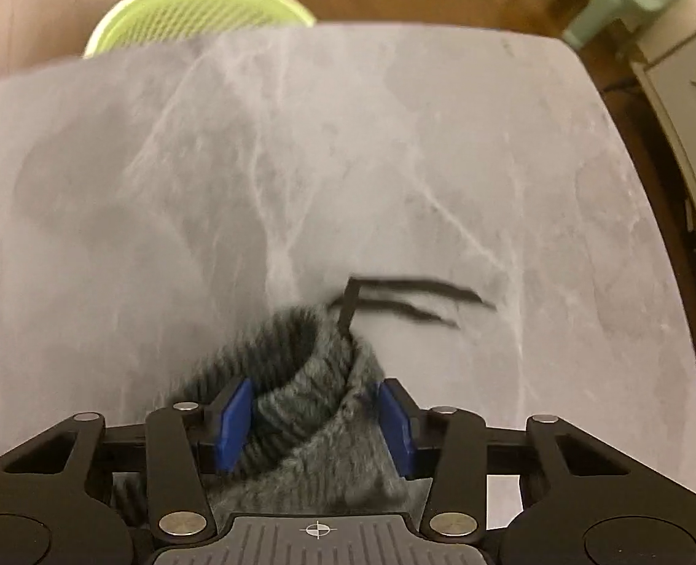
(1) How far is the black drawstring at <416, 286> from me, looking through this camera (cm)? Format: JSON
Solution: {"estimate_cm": 22.2}
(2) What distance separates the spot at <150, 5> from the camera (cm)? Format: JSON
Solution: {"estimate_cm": 47.0}
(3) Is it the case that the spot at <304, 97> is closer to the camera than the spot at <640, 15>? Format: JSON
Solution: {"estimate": true}
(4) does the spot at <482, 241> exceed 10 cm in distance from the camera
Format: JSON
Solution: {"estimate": true}
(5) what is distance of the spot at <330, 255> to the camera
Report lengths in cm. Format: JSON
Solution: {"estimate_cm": 20.4}
